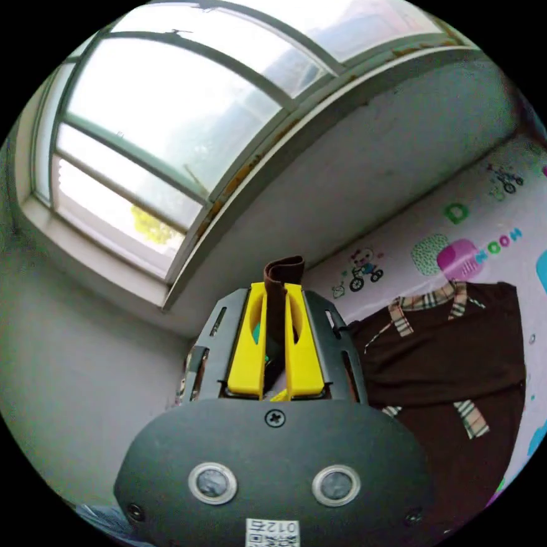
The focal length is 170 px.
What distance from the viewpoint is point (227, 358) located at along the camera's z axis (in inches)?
2.60

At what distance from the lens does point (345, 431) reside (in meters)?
0.036

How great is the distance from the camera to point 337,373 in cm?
6.1

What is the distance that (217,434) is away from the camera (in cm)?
3.6

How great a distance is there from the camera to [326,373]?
61 mm

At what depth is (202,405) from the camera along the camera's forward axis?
4.3 cm

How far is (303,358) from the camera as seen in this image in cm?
6.7

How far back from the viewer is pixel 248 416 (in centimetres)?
4.2

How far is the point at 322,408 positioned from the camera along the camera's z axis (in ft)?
0.143
